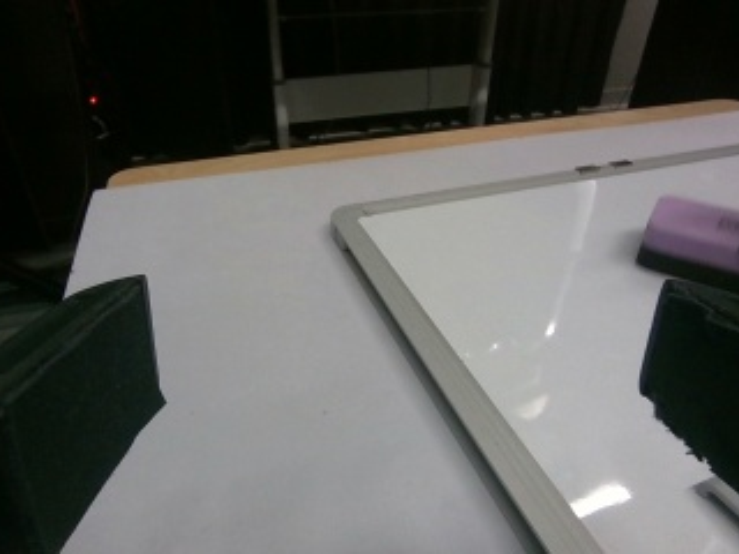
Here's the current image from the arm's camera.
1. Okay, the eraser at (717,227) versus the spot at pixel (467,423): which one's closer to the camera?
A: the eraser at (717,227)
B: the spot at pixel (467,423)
B
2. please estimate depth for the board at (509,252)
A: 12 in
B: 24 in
A
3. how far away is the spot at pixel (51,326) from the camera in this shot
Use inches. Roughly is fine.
3 in.
